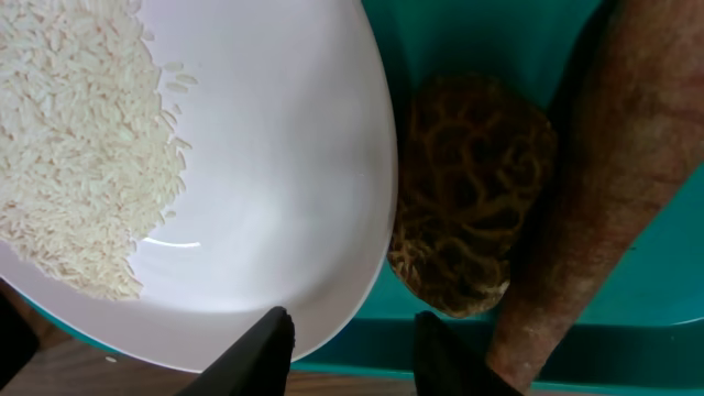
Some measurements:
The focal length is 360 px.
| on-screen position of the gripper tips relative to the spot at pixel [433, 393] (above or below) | Above |
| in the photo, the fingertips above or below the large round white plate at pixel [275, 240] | Below |
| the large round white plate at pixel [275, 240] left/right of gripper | Left |
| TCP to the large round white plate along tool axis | 4 cm |
